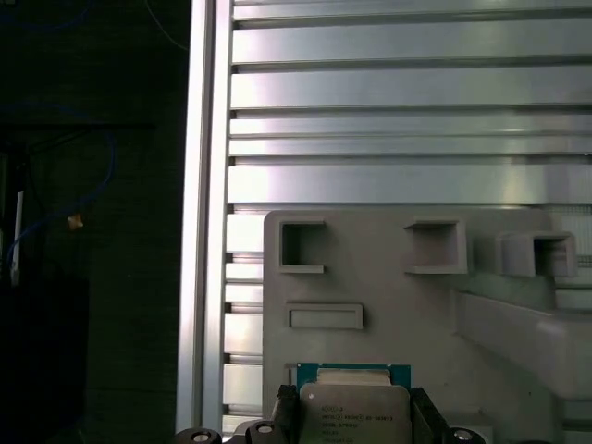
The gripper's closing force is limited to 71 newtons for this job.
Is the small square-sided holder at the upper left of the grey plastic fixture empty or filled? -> The holder is empty.
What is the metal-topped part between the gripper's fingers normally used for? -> Processing data in a computer
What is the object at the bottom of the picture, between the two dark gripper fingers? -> A computer processor (CPU)
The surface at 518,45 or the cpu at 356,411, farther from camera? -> The surface at 518,45.
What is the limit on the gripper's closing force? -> The closing force is limited to 71 newtons.
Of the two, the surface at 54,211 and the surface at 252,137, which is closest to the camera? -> The surface at 252,137.
